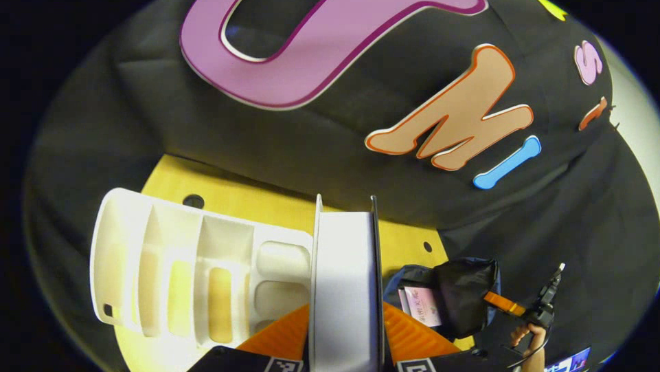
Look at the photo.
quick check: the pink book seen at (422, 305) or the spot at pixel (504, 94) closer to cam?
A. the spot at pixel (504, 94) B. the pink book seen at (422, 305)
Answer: A
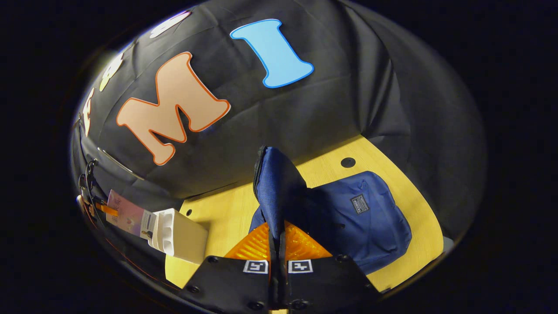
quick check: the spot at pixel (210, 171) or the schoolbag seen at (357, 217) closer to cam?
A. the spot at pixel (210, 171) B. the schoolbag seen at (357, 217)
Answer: B
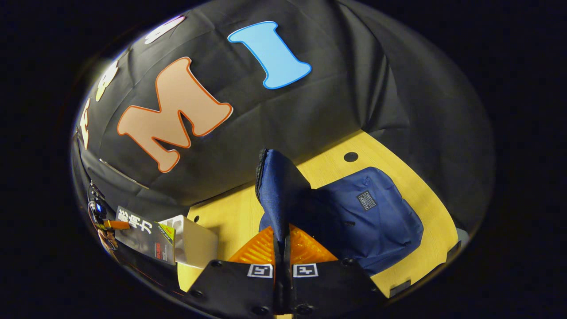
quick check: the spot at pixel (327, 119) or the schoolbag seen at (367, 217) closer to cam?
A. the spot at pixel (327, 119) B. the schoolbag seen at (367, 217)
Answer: B
